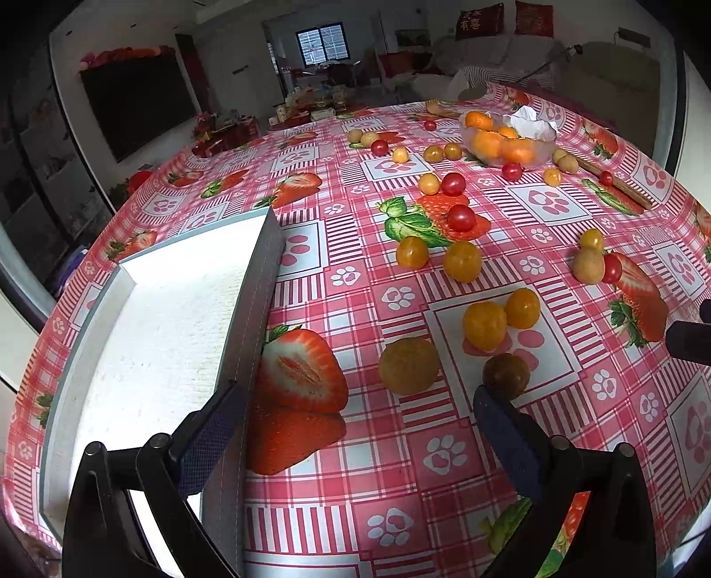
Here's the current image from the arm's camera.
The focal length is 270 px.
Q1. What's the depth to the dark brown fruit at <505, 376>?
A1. Roughly 10.6 centimetres from the viewpoint.

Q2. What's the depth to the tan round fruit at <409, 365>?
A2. Roughly 11.5 centimetres from the viewpoint.

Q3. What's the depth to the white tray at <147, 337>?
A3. Roughly 17.9 centimetres from the viewpoint.

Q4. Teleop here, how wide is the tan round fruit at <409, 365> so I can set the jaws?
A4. Maybe 2.8 centimetres.

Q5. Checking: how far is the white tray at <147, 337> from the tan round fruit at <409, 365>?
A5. About 20.8 centimetres, straight-line.

